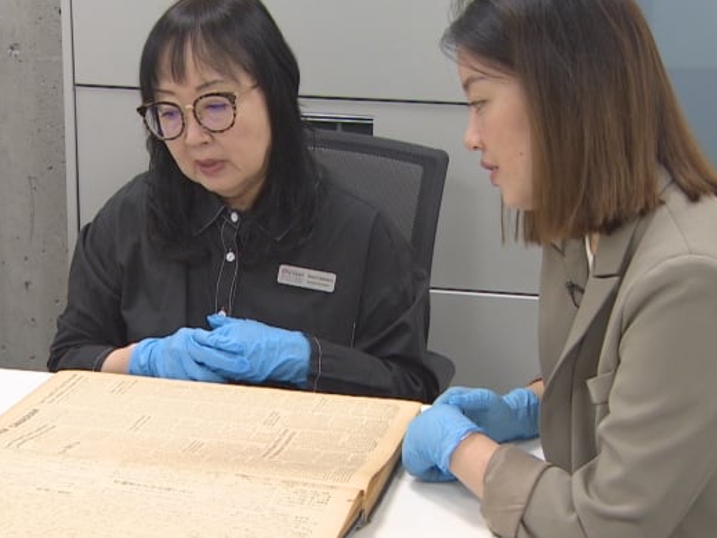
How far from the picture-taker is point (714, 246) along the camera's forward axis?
3.42 ft

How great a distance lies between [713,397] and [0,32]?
75.2 inches

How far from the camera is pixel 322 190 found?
175cm

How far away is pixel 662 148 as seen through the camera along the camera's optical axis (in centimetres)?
114

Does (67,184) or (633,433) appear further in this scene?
(67,184)

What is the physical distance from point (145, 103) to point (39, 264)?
1021 mm

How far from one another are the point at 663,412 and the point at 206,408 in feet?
1.79

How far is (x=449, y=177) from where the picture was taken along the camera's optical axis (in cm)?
218

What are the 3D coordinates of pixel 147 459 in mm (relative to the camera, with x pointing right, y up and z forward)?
(-221, -199, 1164)

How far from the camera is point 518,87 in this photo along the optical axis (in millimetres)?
1112

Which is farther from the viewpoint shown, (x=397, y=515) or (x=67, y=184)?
(x=67, y=184)

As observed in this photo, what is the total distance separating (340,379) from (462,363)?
28.9 inches

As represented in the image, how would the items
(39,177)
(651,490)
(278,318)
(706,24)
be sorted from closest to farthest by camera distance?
(651,490), (278,318), (706,24), (39,177)

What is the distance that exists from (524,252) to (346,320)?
0.58 metres

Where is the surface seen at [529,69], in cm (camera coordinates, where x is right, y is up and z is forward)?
(17, 19, 109)

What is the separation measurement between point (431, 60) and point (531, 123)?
104cm

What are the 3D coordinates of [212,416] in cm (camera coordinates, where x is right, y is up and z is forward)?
(-17, -17, 129)

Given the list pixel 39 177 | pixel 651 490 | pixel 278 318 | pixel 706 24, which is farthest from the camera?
pixel 39 177

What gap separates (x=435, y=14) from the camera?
6.90 feet

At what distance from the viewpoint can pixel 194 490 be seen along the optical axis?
3.58 ft

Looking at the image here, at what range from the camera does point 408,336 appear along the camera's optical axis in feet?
5.54

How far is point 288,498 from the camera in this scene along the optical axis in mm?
1073

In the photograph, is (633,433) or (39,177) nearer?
(633,433)
